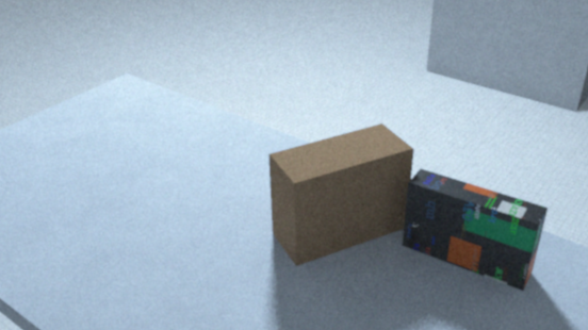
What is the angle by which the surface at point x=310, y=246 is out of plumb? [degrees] 0
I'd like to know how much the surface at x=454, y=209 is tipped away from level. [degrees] 90
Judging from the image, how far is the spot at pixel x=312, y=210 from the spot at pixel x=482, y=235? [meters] 0.205
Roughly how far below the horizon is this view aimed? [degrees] 33
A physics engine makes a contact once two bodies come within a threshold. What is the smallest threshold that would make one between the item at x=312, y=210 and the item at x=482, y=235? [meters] 0.011
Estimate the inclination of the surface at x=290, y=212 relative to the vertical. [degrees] 0
